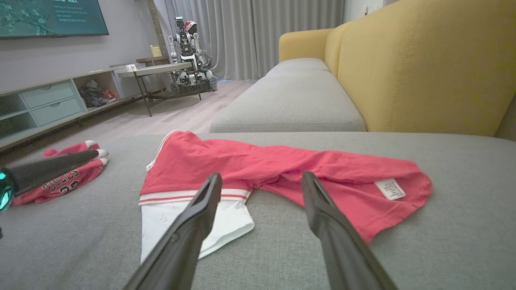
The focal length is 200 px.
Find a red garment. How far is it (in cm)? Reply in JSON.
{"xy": [266, 167], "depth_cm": 27.2}
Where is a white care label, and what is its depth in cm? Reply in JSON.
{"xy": [388, 185], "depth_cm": 25.0}
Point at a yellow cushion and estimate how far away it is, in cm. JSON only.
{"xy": [427, 61], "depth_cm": 45.7}
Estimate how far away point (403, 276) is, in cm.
17.7
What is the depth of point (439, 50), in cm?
44.0
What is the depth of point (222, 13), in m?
3.372
